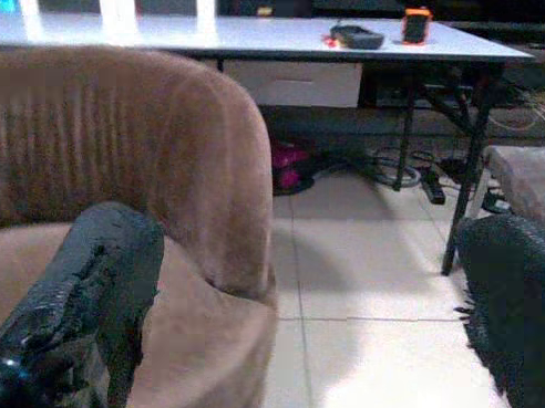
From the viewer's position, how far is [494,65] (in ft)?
3.654

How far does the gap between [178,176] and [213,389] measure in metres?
0.403

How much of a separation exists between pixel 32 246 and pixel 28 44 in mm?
476

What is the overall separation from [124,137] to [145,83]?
12.2cm

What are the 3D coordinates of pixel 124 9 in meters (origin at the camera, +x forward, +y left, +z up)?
(1.635, 0.542, 0.716)

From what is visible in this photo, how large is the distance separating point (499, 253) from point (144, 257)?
0.069 metres

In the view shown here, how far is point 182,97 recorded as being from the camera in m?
0.910

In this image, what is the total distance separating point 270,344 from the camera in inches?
33.18

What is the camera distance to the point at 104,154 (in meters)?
0.959

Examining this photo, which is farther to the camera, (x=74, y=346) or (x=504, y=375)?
(x=504, y=375)

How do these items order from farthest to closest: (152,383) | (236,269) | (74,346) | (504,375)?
(236,269), (152,383), (504,375), (74,346)

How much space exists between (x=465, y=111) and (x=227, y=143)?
0.850 metres

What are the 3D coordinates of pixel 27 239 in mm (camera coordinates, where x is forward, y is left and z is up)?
(938, 505, -73)

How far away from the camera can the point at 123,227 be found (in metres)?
0.086

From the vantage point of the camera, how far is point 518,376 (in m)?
0.084

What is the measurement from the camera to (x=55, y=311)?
64 millimetres

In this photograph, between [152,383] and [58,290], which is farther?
[152,383]

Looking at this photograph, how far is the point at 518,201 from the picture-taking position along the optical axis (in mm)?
1139

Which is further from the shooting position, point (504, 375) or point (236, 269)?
point (236, 269)

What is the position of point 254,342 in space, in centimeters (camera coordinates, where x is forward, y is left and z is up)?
(78.0, 3.1, -23.5)

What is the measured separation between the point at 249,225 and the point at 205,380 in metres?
0.250

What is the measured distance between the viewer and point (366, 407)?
3.458ft

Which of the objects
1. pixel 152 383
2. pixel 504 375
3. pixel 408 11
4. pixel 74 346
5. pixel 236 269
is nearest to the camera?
pixel 74 346
